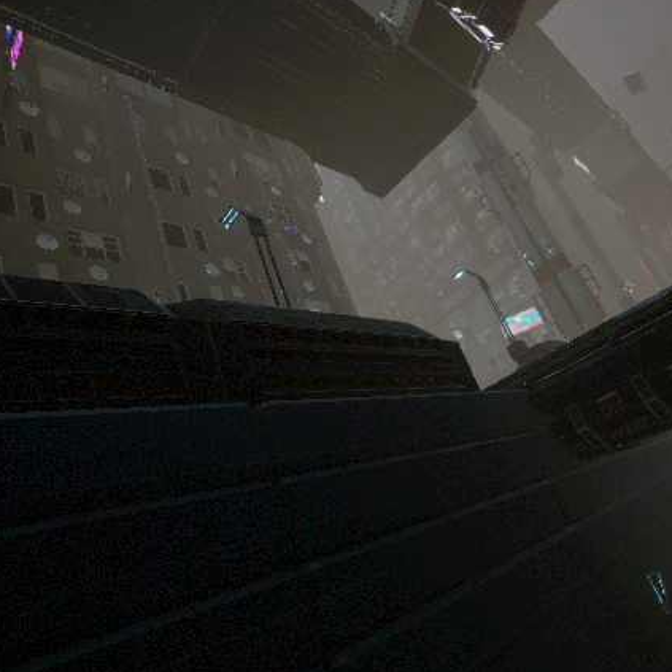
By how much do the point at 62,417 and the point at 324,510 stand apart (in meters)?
2.87

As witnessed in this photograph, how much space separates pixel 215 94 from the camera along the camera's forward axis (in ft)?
62.2

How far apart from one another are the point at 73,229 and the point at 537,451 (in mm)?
18240

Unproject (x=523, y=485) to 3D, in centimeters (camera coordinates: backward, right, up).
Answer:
(-909, 344, -275)

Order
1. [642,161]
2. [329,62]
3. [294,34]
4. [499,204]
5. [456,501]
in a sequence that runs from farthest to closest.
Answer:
1. [642,161]
2. [499,204]
3. [329,62]
4. [294,34]
5. [456,501]

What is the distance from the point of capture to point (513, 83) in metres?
44.4

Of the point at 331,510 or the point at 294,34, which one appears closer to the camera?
the point at 331,510

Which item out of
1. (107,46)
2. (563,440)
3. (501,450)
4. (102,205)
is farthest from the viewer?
(102,205)

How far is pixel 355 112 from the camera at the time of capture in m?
21.6

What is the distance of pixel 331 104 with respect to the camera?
68.4ft

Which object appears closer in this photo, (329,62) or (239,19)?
(239,19)

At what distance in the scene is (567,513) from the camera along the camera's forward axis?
9.18m

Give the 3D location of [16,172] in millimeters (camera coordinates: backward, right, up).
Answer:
(-17586, -10649, 5414)

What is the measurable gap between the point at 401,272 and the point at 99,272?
48.9 meters

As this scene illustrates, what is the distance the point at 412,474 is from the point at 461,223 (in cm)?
5372

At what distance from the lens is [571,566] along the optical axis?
27.3 feet

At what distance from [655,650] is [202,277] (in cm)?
1800

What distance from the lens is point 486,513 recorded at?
7586mm

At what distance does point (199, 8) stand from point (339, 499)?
16.2 meters

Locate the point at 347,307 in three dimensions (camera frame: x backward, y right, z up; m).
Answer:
(-28.51, 0.66, 1.52)

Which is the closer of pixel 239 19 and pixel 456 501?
pixel 456 501

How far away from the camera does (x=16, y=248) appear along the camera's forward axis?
16.1m

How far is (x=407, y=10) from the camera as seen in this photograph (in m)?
19.9
